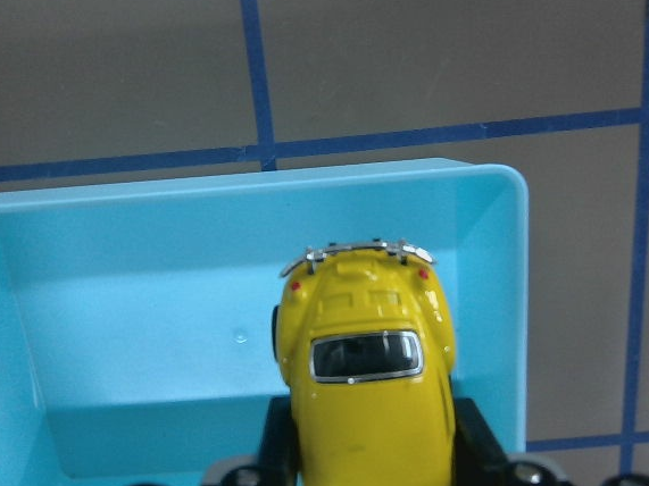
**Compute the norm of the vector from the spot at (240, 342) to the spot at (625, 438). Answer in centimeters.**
28.7

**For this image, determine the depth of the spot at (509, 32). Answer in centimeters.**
30.7

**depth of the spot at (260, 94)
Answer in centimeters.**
32.1

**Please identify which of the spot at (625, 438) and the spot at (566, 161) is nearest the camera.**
spot at (566, 161)

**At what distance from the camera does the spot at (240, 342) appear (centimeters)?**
36.1

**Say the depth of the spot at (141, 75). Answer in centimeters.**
32.0

